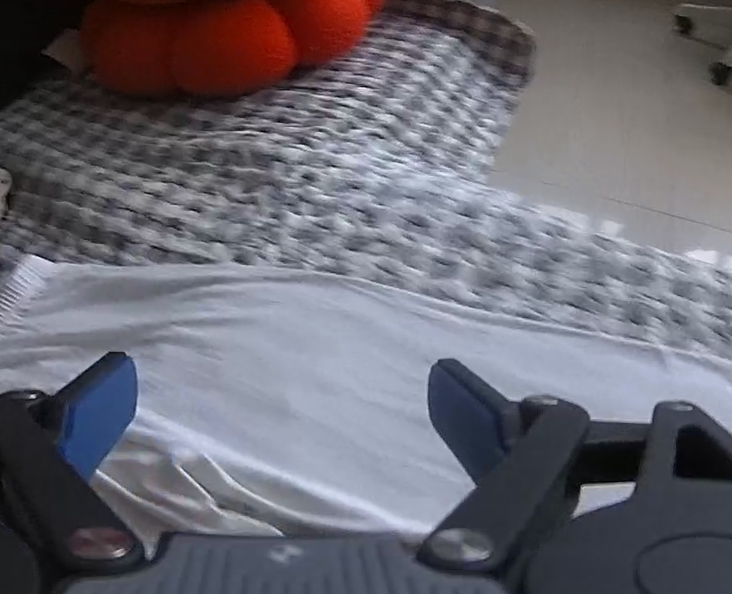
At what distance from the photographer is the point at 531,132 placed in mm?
1287

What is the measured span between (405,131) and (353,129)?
59 millimetres

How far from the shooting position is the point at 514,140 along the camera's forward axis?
126.7cm

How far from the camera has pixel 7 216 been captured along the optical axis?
52.5 cm

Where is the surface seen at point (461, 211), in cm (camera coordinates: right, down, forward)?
(7.3, -6.4, 46.3)

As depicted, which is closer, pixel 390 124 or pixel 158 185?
pixel 158 185

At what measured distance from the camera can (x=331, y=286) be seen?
1.376ft

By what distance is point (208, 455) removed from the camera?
1.083 feet

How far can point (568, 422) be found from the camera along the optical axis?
87 mm

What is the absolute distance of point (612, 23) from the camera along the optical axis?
1.657m

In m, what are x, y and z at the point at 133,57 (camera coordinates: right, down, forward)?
(-0.250, -0.259, 0.602)

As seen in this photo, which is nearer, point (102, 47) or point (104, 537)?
point (104, 537)

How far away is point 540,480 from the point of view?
0.073 metres

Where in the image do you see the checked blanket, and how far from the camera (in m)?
[276,182], 0.518 m

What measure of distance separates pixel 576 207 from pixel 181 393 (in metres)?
0.933

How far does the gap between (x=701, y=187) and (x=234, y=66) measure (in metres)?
0.999

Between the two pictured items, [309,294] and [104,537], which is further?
[309,294]

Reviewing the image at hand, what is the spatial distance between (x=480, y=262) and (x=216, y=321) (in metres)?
0.188
